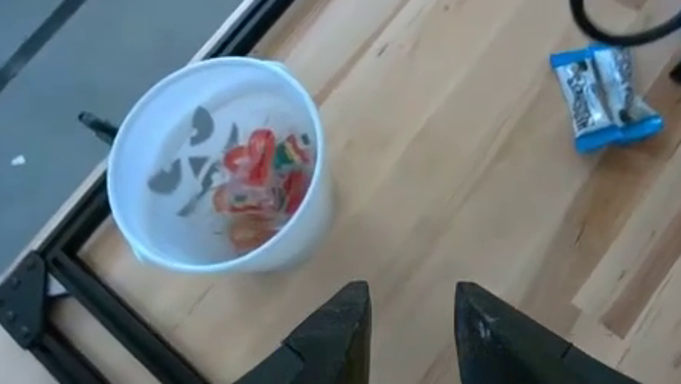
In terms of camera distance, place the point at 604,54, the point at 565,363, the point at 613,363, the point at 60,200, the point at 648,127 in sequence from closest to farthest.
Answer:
the point at 565,363
the point at 613,363
the point at 648,127
the point at 604,54
the point at 60,200

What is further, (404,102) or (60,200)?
(60,200)

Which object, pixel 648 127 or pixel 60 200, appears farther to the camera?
pixel 60 200

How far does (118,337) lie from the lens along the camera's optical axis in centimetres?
39.9

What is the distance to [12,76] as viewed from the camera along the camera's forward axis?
1.720 m

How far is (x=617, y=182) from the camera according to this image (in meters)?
0.380

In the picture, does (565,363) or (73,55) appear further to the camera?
(73,55)

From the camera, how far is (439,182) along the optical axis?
0.410m

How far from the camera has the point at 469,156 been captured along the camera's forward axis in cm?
41.1

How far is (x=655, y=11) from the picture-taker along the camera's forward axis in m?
0.420

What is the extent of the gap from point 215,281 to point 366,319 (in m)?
0.353

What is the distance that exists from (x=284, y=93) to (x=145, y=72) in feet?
4.668

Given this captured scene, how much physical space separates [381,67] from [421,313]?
0.222 m

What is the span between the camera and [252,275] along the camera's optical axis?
41.6 cm

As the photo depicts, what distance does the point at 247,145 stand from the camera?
0.393 m

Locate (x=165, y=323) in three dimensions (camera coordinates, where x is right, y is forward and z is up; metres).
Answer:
(-0.147, 0.417, -0.111)

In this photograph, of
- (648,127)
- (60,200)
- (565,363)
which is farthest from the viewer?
(60,200)

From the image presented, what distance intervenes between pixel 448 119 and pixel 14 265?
41.0 cm

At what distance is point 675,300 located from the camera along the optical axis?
34.3cm

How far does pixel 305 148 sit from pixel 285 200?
0.044m

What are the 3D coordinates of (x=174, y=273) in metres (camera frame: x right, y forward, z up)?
(-0.142, 0.429, -0.070)

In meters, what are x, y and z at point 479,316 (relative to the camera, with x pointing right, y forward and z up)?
(0.024, 0.084, -0.022)

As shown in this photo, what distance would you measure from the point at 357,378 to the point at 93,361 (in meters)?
0.413
